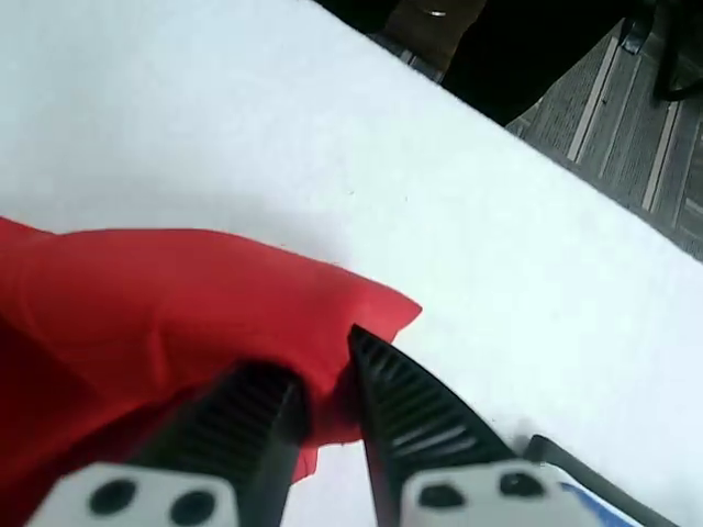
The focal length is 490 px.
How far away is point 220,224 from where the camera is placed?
21.1 cm

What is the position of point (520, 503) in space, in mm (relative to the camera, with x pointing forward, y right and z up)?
(73, 23, -35)

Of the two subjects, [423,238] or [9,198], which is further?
[423,238]

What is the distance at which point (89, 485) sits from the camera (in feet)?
0.24

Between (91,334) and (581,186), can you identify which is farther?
(581,186)

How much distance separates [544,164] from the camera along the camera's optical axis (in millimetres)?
272

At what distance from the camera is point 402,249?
0.23 m

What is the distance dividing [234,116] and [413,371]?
0.16 metres

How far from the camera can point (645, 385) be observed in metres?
0.25

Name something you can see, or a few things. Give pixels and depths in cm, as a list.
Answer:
- red shirt (166, 313): 13.0 cm

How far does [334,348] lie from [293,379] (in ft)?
0.06

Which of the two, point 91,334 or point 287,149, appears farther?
point 287,149

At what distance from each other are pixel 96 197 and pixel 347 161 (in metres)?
0.11

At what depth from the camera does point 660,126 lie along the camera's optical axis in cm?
131.6

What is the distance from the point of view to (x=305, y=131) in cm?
23.6

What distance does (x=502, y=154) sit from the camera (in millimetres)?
266

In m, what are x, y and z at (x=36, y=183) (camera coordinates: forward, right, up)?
(0.194, -0.128, 0.031)

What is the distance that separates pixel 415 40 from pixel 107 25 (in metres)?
1.01
